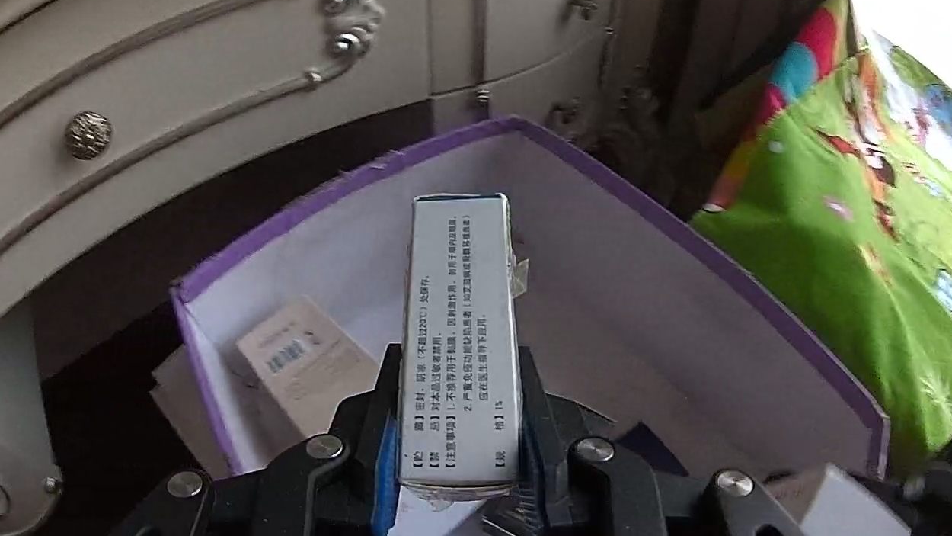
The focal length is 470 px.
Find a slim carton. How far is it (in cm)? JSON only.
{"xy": [459, 318], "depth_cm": 10.3}
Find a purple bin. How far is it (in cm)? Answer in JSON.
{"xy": [679, 318], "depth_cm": 26.2}
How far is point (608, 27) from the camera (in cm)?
44.3
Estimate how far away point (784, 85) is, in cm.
27.1
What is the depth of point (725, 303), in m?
0.226
